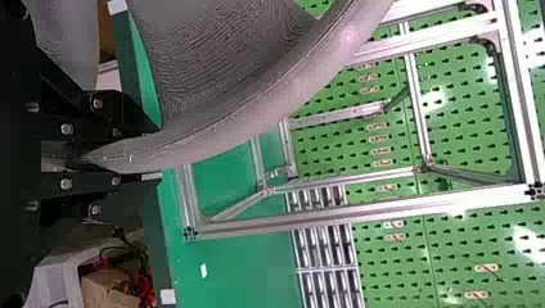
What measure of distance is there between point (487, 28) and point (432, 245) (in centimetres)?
100.2

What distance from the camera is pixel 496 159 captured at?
102.1 cm

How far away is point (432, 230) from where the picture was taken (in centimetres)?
107.8

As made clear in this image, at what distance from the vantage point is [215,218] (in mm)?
450

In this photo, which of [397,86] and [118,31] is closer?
[118,31]

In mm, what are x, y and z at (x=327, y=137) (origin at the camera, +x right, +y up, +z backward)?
(222, 78, -1162)

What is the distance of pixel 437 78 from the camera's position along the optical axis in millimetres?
1060

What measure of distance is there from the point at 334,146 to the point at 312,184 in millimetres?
435

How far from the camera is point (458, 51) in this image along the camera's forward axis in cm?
104.1

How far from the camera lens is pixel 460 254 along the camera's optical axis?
1.057 meters

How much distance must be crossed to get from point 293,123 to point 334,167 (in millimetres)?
250

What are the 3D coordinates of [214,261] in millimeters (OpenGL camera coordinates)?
(-100, -175, -463)

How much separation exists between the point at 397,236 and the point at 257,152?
0.722m

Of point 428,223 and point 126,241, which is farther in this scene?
point 428,223

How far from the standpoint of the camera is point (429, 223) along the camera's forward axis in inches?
42.52

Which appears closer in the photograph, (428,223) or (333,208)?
(333,208)

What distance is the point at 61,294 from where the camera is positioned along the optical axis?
0.781 m
